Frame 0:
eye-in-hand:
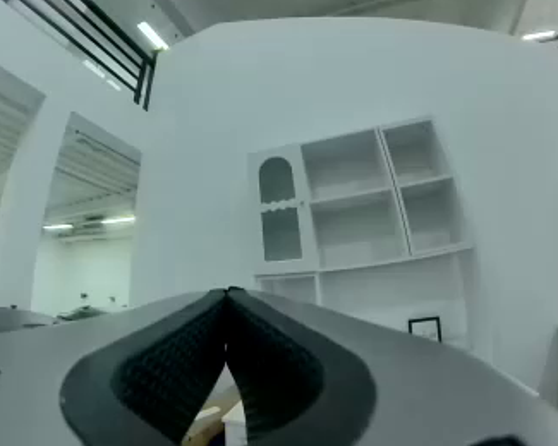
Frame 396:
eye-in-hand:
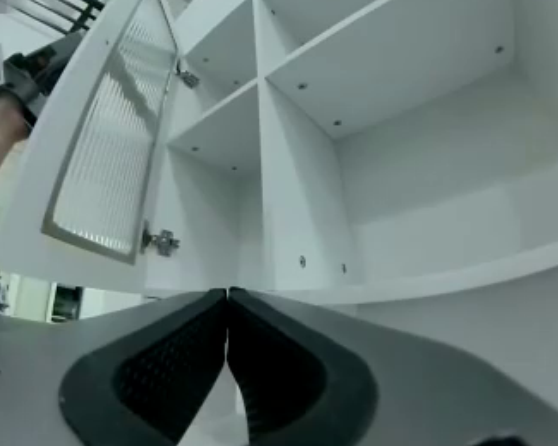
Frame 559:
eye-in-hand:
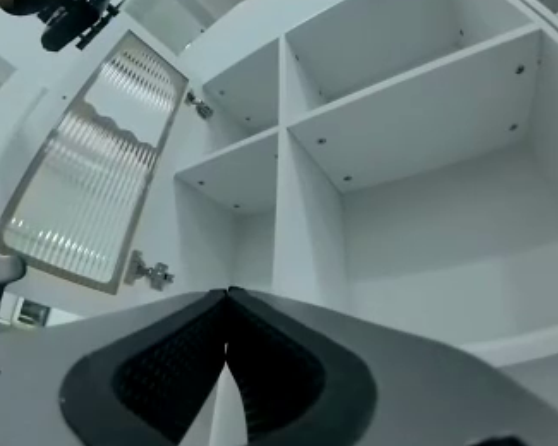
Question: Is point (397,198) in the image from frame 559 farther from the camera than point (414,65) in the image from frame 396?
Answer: yep

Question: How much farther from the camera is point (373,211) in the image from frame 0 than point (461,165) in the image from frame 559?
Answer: 0.95 m

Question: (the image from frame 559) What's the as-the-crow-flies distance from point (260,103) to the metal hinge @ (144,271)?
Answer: about 0.56 m

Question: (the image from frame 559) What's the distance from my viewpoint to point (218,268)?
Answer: about 0.60 m

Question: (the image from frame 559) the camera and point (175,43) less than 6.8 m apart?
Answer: yep

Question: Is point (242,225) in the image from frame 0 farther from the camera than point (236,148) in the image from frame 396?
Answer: yep

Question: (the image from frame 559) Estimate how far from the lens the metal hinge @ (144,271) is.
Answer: about 0.43 m

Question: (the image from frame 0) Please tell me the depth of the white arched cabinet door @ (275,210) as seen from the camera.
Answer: about 1.28 m

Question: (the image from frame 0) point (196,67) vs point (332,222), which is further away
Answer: point (196,67)

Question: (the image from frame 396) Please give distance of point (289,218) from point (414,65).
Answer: about 0.31 m

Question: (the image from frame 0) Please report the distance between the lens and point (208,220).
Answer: about 1.67 m

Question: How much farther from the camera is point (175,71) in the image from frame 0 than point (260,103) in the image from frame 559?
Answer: 1.38 m

